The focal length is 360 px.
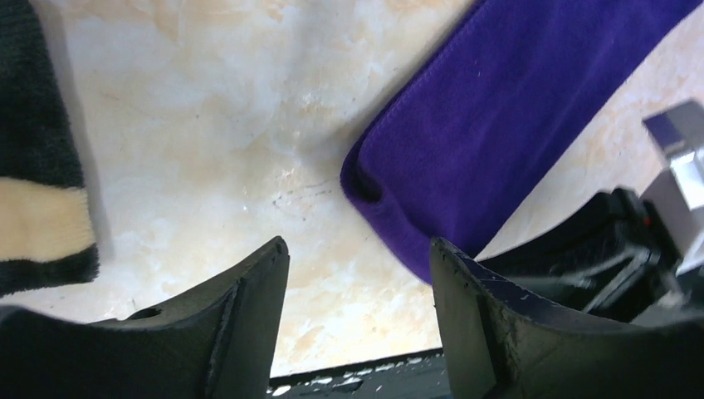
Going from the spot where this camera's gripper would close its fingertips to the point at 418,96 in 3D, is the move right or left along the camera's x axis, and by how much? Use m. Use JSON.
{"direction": "right", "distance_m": 0.034}

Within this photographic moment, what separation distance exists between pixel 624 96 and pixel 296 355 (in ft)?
1.17

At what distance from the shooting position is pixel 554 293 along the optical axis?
0.722ft

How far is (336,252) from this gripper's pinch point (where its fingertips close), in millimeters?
80

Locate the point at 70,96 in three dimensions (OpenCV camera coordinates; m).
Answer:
(-0.108, -0.039, 0.134)

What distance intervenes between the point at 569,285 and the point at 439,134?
12.0cm

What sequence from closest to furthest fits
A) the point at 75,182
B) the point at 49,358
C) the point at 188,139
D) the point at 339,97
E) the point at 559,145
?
1. the point at 49,358
2. the point at 75,182
3. the point at 188,139
4. the point at 339,97
5. the point at 559,145

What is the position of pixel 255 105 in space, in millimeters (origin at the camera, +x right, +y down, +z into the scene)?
(-48, -44, 168)

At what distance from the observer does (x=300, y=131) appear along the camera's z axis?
0.18 m

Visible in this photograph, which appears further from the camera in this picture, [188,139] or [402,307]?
[402,307]

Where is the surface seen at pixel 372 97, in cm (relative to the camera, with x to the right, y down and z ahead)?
(0.8, -5.6, 19.7)

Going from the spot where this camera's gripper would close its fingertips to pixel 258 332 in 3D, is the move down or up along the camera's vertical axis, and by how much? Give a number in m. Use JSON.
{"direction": "down", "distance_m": 0.019}

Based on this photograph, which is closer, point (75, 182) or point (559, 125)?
point (75, 182)

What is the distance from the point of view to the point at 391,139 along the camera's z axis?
7.89 inches

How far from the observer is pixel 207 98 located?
6.17 inches

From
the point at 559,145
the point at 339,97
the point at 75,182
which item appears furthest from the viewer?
the point at 559,145

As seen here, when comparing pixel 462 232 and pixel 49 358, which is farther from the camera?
pixel 462 232

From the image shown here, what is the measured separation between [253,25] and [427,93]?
99 millimetres

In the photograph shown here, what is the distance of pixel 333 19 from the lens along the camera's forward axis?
0.17 m

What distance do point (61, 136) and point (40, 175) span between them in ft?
0.05

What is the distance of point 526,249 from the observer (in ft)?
0.78

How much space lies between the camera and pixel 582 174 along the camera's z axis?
1.107 ft

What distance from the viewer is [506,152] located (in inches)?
9.88

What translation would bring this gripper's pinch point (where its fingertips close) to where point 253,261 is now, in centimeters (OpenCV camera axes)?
(-3.3, 0.0, -3.6)

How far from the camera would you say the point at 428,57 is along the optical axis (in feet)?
0.67

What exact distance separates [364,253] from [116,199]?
142 millimetres

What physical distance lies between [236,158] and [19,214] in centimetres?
8.2
